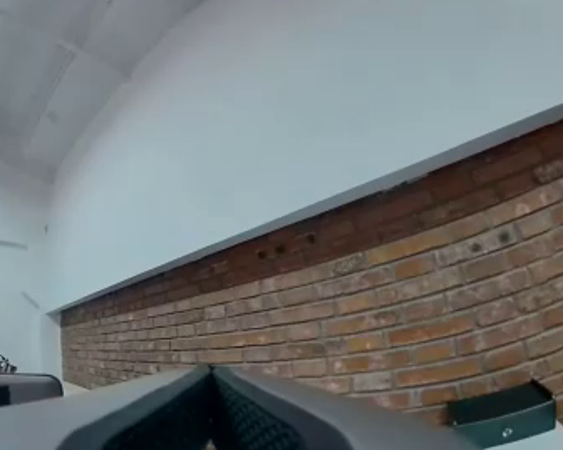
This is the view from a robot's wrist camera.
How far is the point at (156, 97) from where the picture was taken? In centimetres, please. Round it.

135 centimetres

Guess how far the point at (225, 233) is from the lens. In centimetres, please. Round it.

86 centimetres

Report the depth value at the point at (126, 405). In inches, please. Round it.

2 inches

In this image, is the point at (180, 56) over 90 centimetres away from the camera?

yes

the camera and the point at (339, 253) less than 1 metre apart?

yes

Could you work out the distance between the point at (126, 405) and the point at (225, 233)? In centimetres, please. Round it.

81 centimetres

